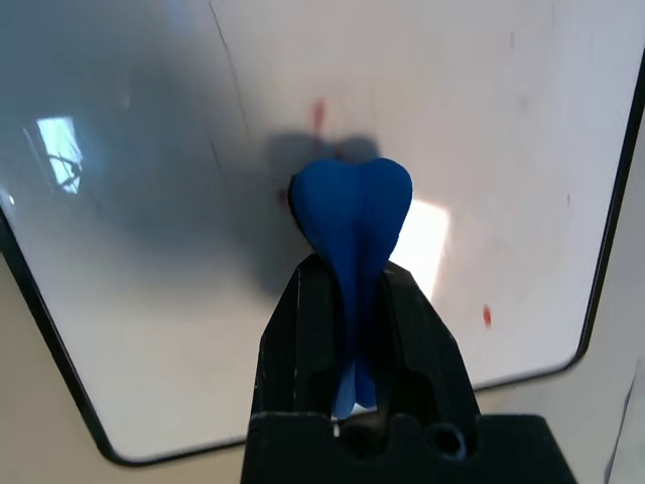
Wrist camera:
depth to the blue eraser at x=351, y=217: 4 inches.
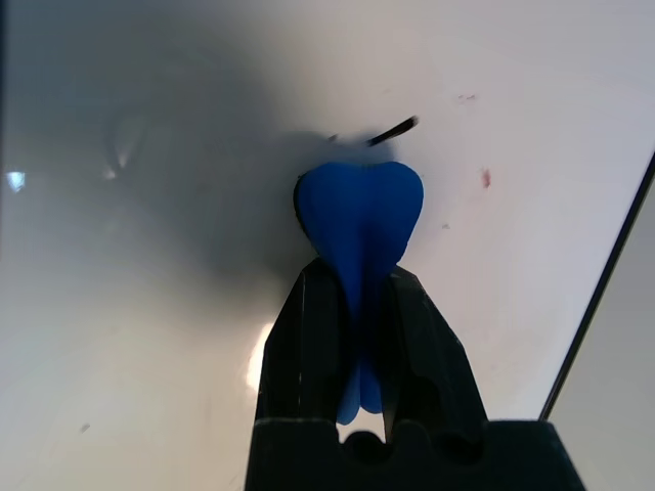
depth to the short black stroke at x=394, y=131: 5 inches.
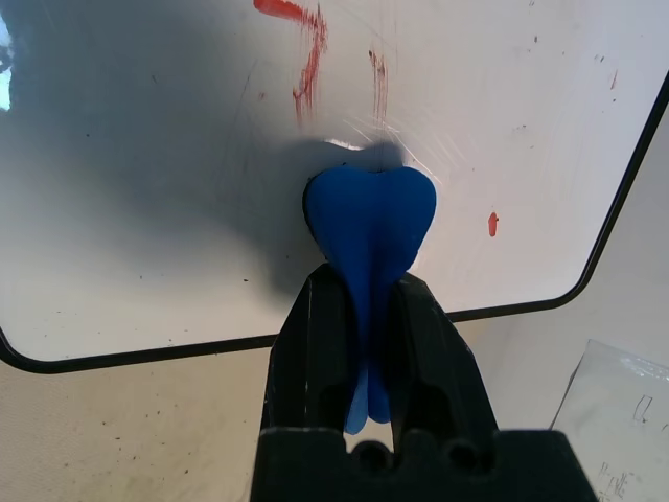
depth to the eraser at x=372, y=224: 4 inches.
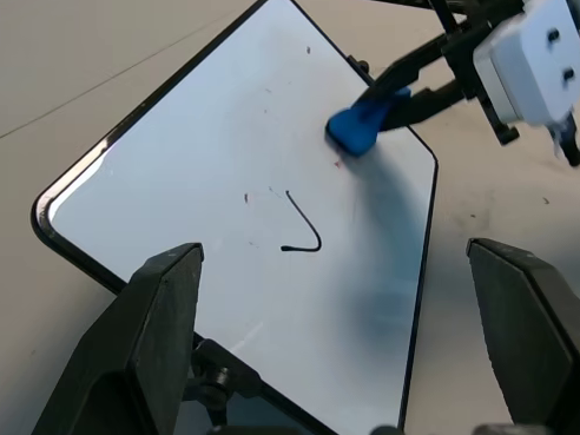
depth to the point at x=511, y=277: 4 inches.
